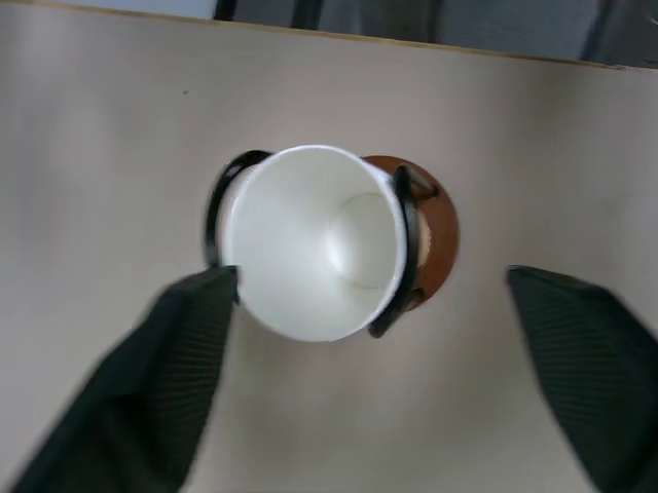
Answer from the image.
the depth at pixel (252,225) in centimeters? Digits only. 17.4
the depth at pixel (454,293) in centimeters? Digits only. 24.6
the depth at pixel (305,39) in centimeters? Digits only. 27.3
the depth at pixel (336,176) in centimeters? Digits only. 17.4
the depth at pixel (613,95) in centimeters? Digits only. 21.6
the depth at pixel (613,351) in centimeters? Digits only. 6.4
depth of pixel (391,148)
(in centimeters) Digits only. 25.6
